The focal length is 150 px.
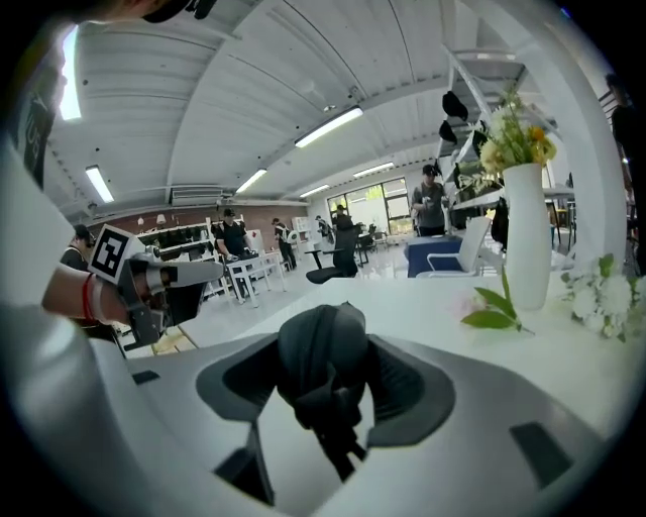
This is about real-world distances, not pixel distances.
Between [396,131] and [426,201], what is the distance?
2.363 metres

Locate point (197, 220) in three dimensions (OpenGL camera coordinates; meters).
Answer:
(-3.663, 1.123, -3.546)

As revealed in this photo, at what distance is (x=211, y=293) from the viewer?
10.750 ft

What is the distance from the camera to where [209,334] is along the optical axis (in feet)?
5.713

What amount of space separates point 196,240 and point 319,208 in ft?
12.375

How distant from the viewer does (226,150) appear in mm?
2277

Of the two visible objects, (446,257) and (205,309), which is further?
(205,309)

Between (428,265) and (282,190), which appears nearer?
(428,265)

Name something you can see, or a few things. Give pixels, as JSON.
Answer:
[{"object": "flower", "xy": [496, 309]}, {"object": "vase", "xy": [526, 233]}]

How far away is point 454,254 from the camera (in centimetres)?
111.7

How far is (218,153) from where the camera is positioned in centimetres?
226.9

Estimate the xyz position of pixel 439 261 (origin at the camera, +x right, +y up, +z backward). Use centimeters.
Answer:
(111.1, -1.3, -126.9)

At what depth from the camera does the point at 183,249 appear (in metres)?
2.968

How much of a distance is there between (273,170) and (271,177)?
0.402 m

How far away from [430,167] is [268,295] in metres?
3.490

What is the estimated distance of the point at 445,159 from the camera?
5.706 feet

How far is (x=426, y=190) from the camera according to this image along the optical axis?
1767mm

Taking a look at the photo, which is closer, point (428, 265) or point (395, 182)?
point (428, 265)
